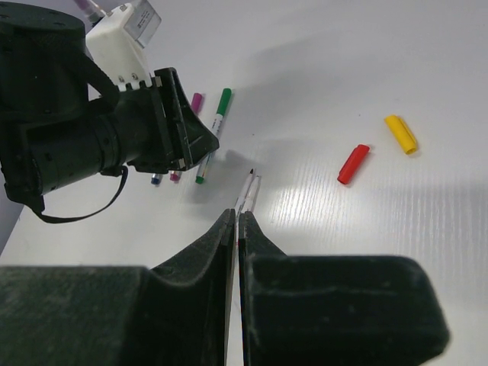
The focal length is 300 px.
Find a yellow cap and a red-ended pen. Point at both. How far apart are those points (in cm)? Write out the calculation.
Yellow cap: pixel (395, 122), depth ~ 28.0 cm
Red-ended pen: pixel (356, 158), depth ~ 28.7 cm
Gap in the image plane ~ 4.8 cm
Depth gap = 28.7 - 28.0 = 0.7 cm
Total distance = sqrt(gap in the image plane**2 + depth gap**2) = sqrt(4.8**2 + 0.7**2) = 4.9 cm
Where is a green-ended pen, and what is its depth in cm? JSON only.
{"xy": [226, 93], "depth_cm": 41.5}
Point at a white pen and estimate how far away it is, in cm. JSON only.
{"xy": [241, 198], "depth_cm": 34.0}
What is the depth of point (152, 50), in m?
0.589
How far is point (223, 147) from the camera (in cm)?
39.1
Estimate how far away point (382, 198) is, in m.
0.270
